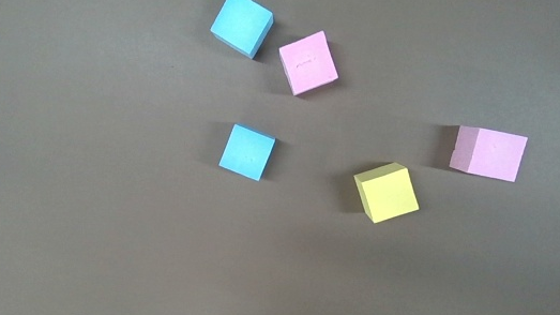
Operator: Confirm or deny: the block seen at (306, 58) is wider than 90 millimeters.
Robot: Nope.
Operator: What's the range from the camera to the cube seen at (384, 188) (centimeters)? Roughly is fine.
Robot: I'd estimate 55 centimeters.
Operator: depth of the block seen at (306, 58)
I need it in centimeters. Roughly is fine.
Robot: That's 54 centimeters.
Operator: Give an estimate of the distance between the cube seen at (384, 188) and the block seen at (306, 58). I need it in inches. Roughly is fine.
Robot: Just about 8 inches.
